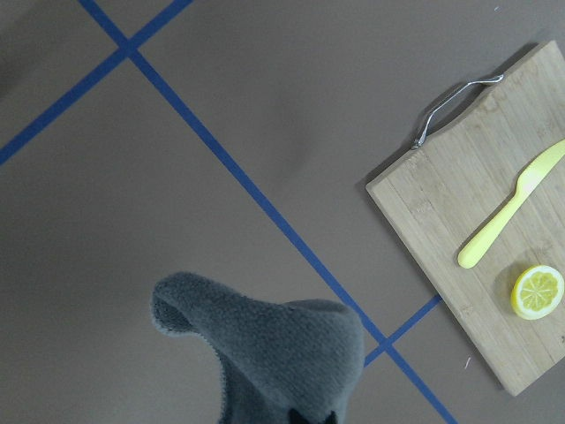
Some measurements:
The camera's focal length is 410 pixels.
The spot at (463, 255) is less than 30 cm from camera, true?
Nope

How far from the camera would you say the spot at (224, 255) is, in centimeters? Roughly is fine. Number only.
41

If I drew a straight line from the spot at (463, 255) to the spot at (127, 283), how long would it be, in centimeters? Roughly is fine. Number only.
34

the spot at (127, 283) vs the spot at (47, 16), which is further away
spot at (127, 283)

